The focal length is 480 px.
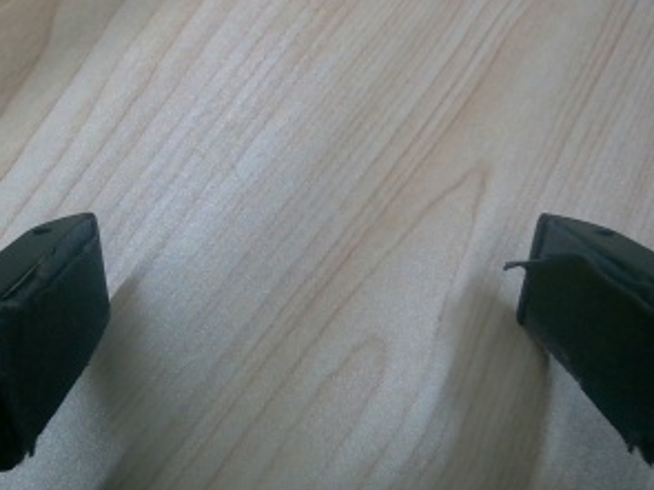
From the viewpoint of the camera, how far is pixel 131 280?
0.320ft

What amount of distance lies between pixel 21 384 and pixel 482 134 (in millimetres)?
110

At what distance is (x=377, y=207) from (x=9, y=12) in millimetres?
116

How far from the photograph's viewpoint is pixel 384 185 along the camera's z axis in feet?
0.37

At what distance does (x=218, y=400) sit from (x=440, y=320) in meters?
0.05

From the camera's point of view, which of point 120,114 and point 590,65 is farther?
point 590,65

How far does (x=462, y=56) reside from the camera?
13.2cm

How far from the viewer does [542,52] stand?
13.6cm

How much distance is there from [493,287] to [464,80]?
5.7 cm

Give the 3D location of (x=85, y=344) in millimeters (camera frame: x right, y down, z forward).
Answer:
(-41, 17, 78)

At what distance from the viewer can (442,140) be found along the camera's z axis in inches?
4.73

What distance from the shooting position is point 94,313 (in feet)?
0.27

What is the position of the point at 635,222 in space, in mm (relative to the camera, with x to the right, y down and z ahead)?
(69, -5, 116)

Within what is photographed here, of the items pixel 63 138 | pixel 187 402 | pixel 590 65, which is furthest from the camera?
pixel 590 65

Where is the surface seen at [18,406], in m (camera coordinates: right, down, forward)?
(-0.041, 0.022, 0.059)

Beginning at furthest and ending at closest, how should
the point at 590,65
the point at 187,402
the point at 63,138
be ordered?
the point at 590,65 → the point at 63,138 → the point at 187,402

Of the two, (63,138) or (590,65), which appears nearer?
(63,138)

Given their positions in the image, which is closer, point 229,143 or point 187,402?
point 187,402

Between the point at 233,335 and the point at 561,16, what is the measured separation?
0.13 metres

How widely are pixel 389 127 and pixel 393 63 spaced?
0.070 feet

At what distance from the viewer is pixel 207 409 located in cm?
8.9

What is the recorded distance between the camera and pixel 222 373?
0.302 feet

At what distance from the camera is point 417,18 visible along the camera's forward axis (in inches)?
5.40
